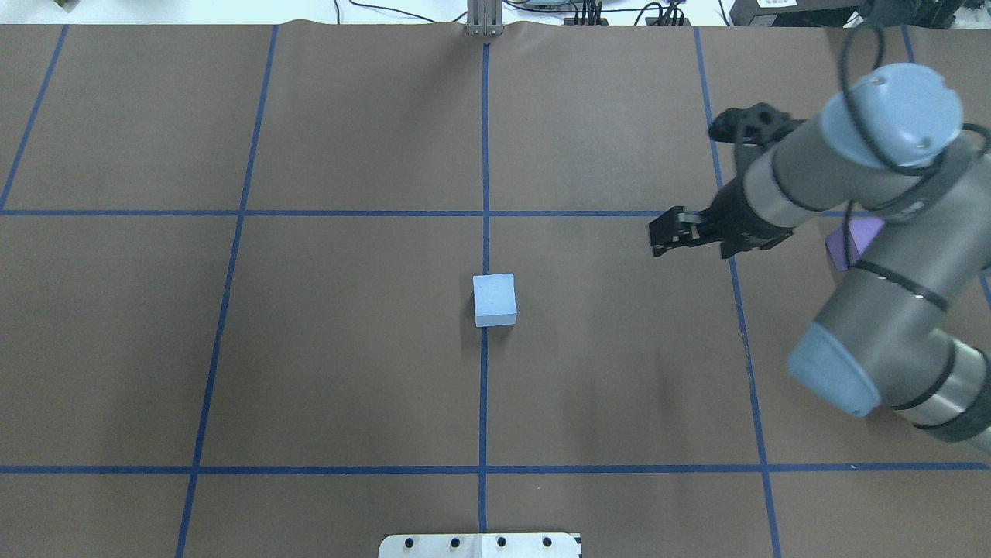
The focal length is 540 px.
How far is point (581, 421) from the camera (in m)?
0.783
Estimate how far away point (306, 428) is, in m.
0.772
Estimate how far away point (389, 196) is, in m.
0.908
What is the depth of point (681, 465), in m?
0.760
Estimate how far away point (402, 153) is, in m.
0.937
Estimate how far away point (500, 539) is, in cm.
71.0
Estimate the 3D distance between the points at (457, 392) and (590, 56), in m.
0.671
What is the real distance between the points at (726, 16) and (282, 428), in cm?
120.3
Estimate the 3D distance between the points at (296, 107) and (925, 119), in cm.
90.6
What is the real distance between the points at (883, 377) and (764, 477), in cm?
39.9
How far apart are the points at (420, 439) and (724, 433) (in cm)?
43.6
